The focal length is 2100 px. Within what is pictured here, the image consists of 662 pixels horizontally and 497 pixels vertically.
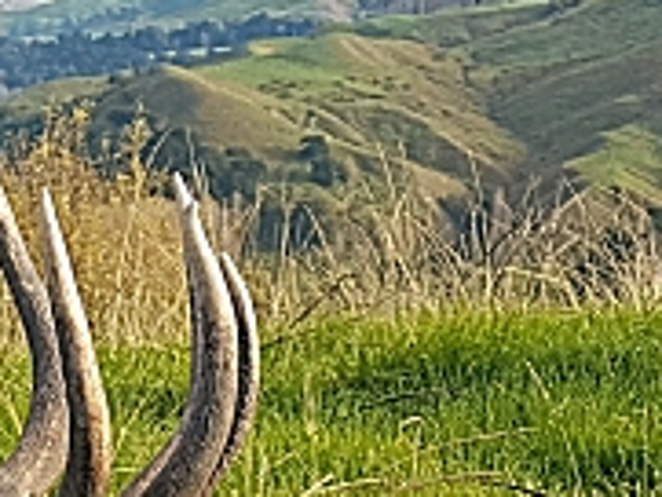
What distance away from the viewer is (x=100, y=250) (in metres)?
29.5

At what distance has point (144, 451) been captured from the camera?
6559 mm

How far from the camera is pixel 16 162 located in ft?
134

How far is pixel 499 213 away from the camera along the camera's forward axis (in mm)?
13706

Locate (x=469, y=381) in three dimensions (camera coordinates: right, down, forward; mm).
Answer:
(506, 508, 8162)

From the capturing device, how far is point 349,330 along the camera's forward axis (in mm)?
9010

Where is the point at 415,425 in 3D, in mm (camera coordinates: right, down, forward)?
(275, 610, 7361)

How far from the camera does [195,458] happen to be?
3253 mm

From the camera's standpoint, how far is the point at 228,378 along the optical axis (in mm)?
3280

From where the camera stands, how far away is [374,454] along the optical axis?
21.7ft

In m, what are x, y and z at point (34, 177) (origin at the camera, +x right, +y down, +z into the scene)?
(-5.36, -1.31, 38.00)

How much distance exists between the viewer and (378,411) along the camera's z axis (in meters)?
7.71
